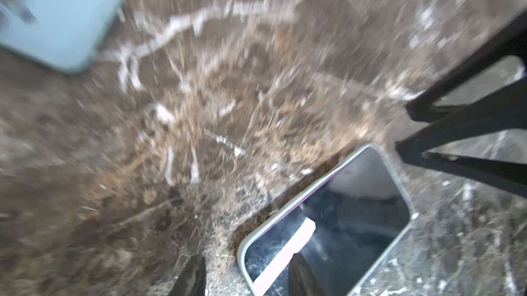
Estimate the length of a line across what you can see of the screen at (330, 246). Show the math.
True span: about 8.1 cm
Opposite edges: (292, 198), (361, 286)
Span in pixels = sqrt((361 - 292)^2 + (286 - 198)^2) = 112 px
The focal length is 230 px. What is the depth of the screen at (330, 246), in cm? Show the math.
Depth = focal length * true span / span in pixels = 230 * 8.1 / 112 = 16.6 cm
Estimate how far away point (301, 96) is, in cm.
19.7
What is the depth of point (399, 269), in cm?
19.1
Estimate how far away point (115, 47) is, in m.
0.161
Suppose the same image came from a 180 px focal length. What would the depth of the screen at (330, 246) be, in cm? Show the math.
Depth = focal length * true span / span in pixels = 180 * 8.1 / 112 = 13.0 cm
